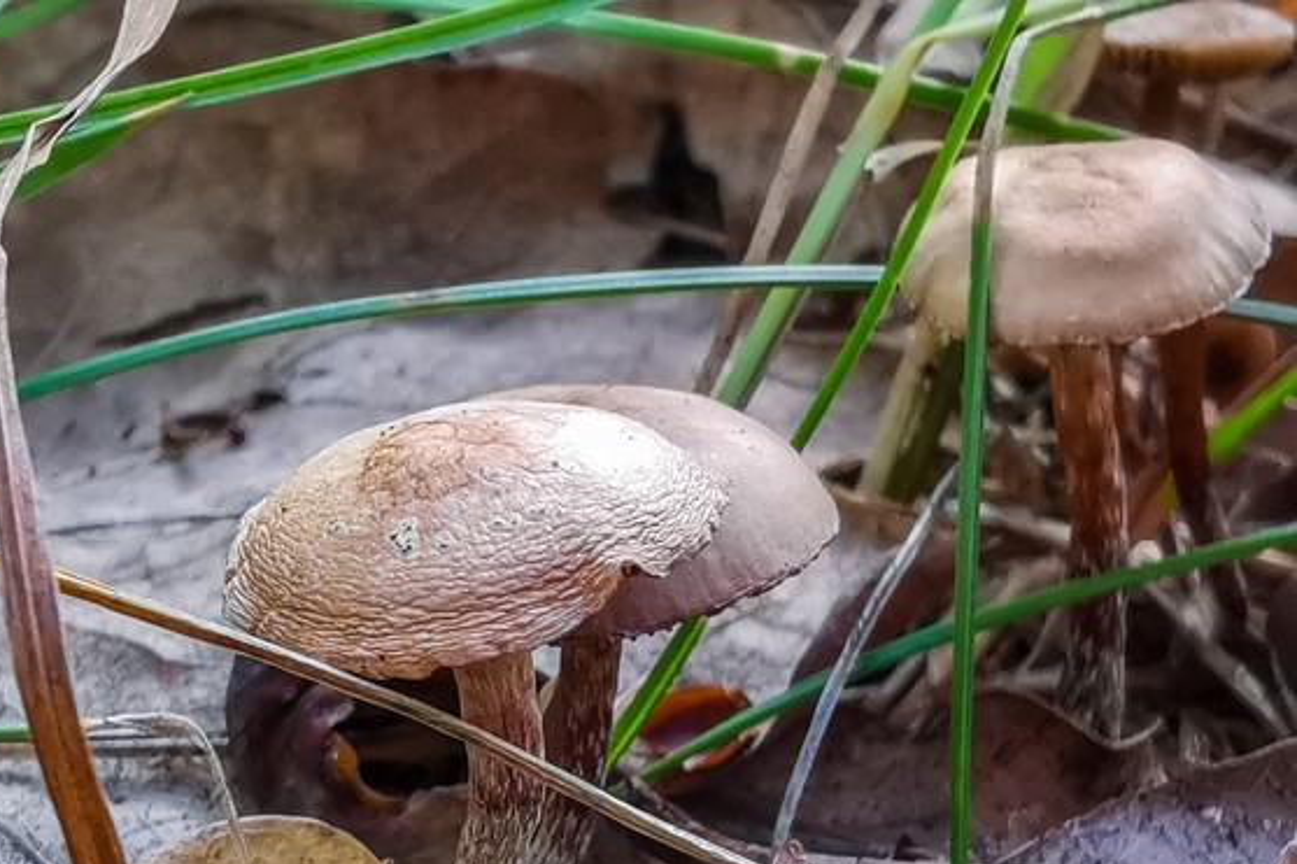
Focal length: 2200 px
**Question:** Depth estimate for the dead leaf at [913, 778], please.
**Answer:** About 0.189m from the camera.

